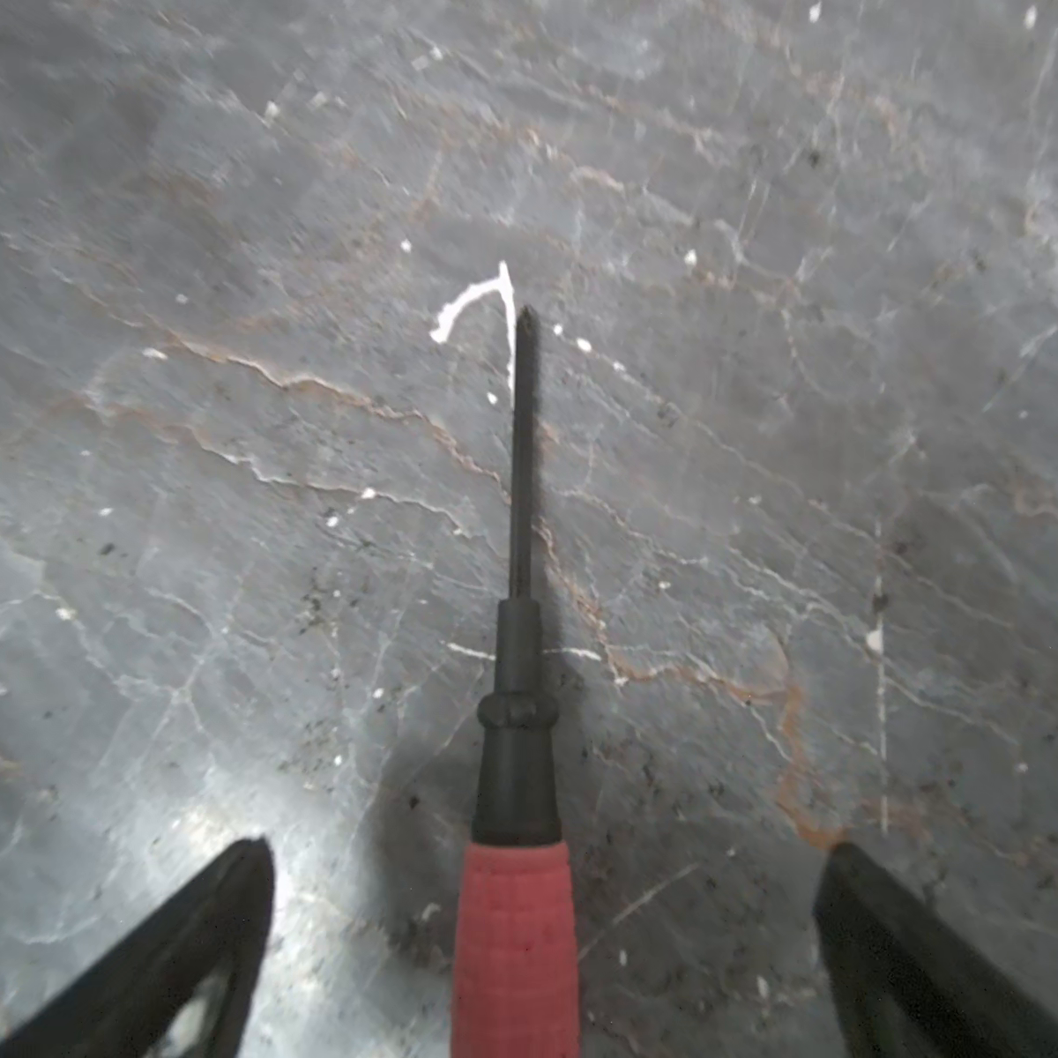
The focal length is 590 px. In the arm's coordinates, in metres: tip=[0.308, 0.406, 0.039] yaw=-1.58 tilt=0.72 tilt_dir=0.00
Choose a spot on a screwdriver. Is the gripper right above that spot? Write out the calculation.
Screwdriver: pixel (516, 943)
Where the gripper would land: (548, 848)
Error right in the image ≈ -0.005 m
Error up in the image ≈ -0.013 m
Image right, in the arm's axes = (cos(yaw), sin(yaw)) = (cos(-1.58), sin(-1.58)) = (-0.009, -1.000)
Image up, in the arm's axes = (-sin(yaw), cos(yaw)) = (1.000, -0.009)
Move = error right × image right + error up × image up = -0.005 × (-0.009, -1.000) + (-0.013) × (1.000, -0.009) = (-0.013, 0.005) m
Target = tip + move = (0.308, 0.406) + (-0.013, 0.005) = (0.295, 0.411) m
Length of the move = √((-0.013)² + 0.005²) = 0.014 m
Lined up (within 0.02 m)? 0.014 < 0.02, so yes
